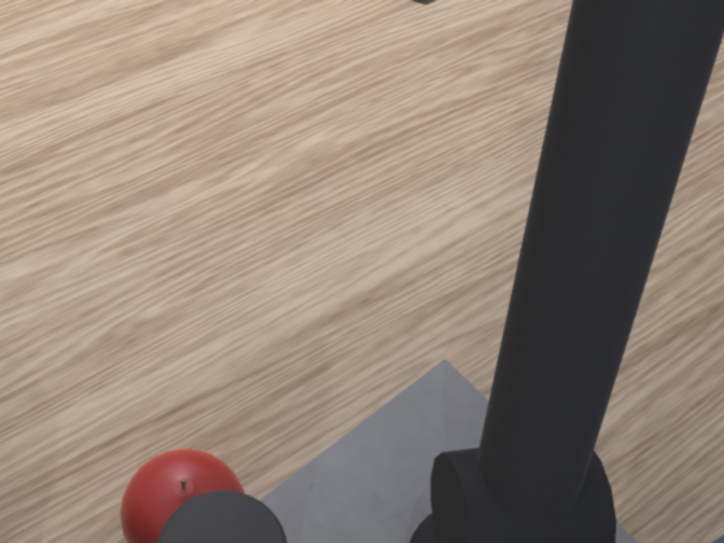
the surface at (588, 402) range from camera:
437 millimeters
the surface at (576, 198) depth:
377 millimeters
the surface at (537, 105) to the surface at (588, 402) straight line:
485 millimeters
the surface at (537, 105) depth:
876 millimeters
distance the surface at (395, 86) to the surface at (576, 198):
511 millimeters
the surface at (395, 86) depth:
868 millimeters
camera-nearest of the surface at (155, 380) and the surface at (173, 498):
The surface at (173, 498)
the surface at (388, 282) depth:
743 millimeters
